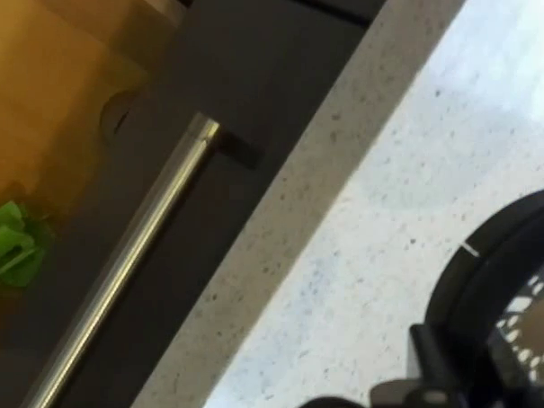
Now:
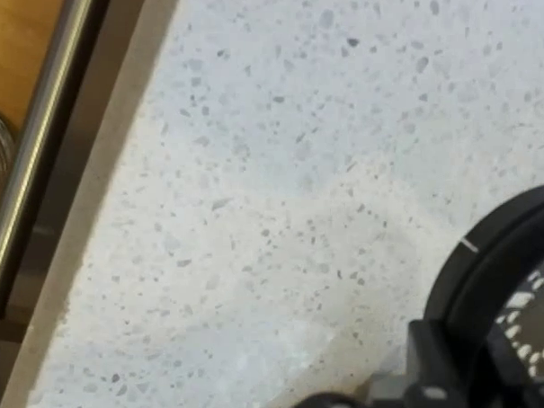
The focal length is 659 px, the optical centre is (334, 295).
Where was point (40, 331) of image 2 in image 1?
out of view
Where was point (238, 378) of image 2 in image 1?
out of view
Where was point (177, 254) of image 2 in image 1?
[269, 386]
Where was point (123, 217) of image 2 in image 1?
[243, 362]
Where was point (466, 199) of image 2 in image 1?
hidden
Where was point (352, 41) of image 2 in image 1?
[412, 232]
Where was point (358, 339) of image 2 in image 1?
out of view
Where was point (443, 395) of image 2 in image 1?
on the gripper
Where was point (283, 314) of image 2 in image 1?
out of view
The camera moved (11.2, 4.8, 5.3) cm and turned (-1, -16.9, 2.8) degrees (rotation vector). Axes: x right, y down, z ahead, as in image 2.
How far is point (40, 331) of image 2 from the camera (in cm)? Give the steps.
Match in image 1: out of view, so can't triangulate
Estimated depth ≈ 23.4 cm
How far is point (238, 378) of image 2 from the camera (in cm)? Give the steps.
Match in image 1: out of view, so can't triangulate
Estimated depth ≈ 26.6 cm
